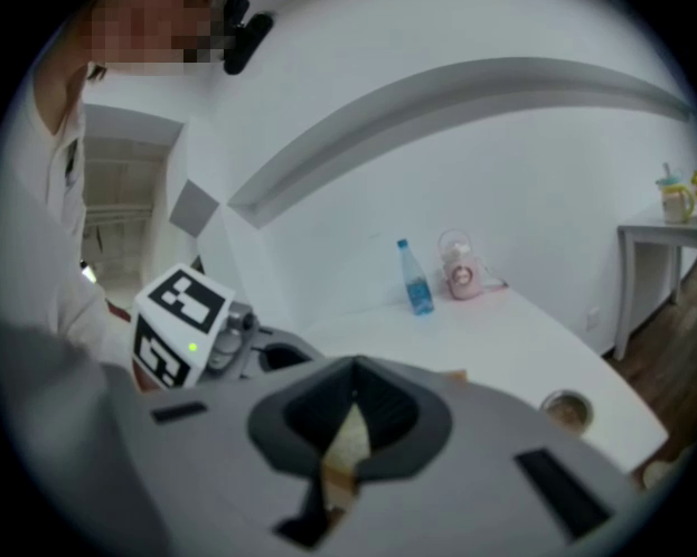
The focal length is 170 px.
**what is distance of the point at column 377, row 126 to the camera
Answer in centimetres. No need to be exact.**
about 52 centimetres

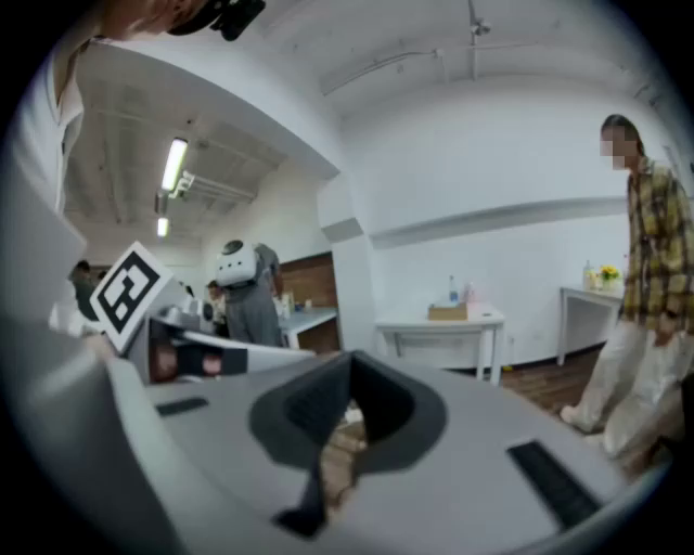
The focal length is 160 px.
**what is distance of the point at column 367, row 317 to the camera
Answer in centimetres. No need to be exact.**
about 151 centimetres

